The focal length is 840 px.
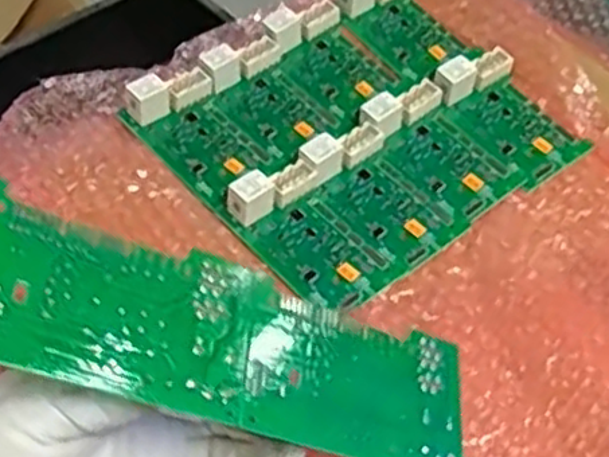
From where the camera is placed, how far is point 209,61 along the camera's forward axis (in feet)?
1.781

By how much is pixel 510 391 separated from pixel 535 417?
1.7cm

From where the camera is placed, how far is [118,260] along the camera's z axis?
27.4cm

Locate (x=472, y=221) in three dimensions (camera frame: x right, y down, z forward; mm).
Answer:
(99, -4, 497)

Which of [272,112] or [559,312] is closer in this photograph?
[559,312]

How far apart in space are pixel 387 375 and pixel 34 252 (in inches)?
5.55

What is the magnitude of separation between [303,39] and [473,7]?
121 mm

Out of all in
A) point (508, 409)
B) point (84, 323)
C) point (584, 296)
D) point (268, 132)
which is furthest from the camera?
point (268, 132)

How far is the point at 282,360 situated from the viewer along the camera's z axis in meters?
0.295

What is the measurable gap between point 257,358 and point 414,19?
1.235 ft

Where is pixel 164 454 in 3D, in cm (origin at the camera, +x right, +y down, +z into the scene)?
(-5.3, 8.6, 31.0)

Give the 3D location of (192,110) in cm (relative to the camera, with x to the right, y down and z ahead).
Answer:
(-7.1, -7.4, 53.1)

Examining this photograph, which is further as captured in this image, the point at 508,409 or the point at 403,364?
the point at 508,409

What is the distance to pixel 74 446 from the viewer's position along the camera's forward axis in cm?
27.7

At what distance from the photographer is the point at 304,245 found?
1.554 feet

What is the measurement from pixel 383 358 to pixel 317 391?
0.124 ft

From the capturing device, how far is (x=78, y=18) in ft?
3.405

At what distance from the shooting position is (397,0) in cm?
60.6

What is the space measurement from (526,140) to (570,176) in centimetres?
3.7

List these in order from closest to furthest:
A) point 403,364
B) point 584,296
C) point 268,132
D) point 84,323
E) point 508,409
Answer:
point 84,323
point 403,364
point 508,409
point 584,296
point 268,132

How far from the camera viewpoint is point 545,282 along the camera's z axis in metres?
0.462

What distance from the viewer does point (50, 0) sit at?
1406 mm

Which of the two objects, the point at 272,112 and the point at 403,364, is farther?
the point at 272,112
